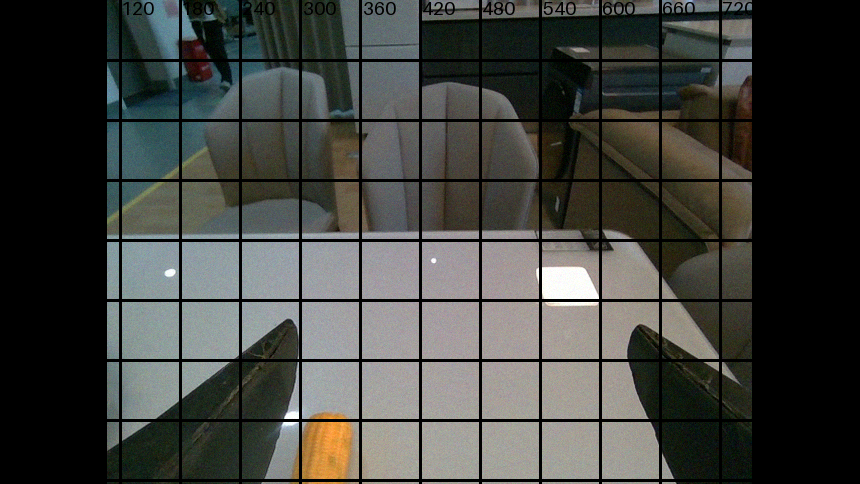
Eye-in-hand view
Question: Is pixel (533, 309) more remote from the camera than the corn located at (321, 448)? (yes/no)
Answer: yes

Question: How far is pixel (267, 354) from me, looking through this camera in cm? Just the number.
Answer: 8

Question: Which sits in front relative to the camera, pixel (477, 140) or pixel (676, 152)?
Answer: pixel (477, 140)

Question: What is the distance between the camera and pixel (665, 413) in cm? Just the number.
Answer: 9

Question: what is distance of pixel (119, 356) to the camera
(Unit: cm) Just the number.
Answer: 57

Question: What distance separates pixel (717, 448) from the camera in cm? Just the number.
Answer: 7

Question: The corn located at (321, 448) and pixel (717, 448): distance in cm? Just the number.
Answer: 38

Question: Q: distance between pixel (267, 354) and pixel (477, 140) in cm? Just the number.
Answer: 98

